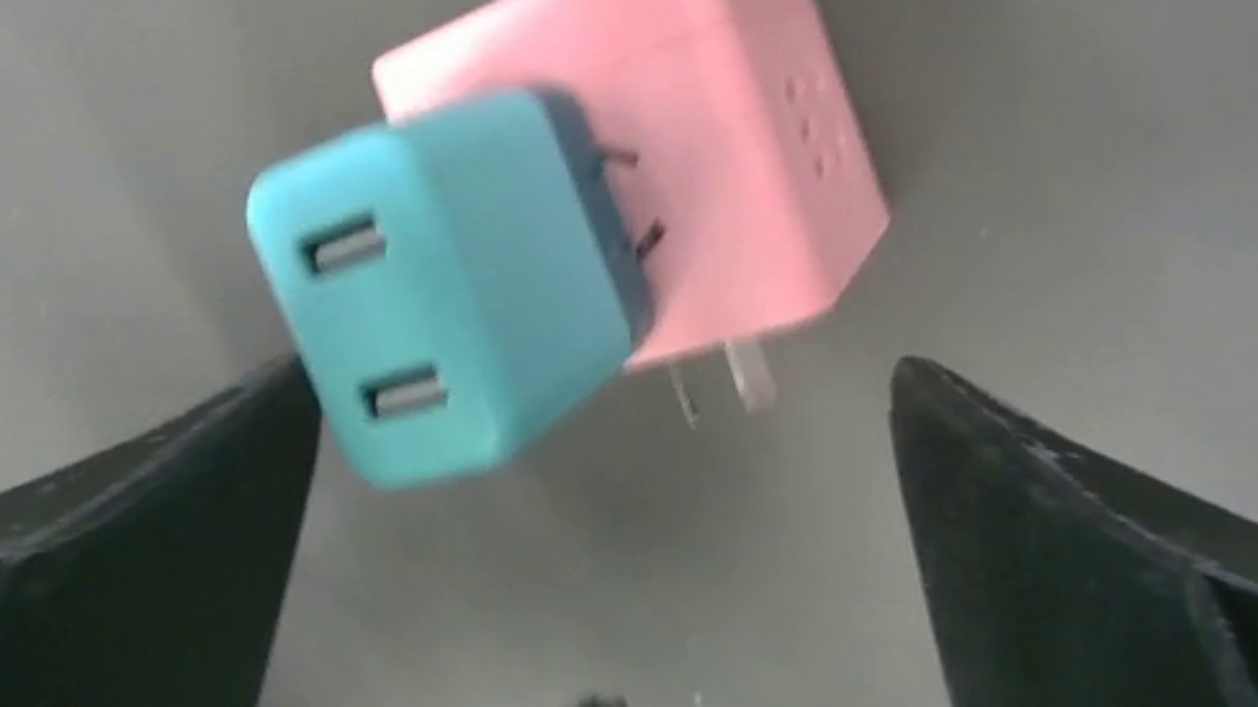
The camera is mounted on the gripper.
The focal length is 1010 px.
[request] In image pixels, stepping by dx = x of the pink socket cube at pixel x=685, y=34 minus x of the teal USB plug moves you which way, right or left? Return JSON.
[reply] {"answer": "right"}
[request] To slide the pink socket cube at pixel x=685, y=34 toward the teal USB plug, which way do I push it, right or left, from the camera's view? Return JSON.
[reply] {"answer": "left"}
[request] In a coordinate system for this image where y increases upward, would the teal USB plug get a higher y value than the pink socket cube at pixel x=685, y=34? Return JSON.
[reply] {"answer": "no"}
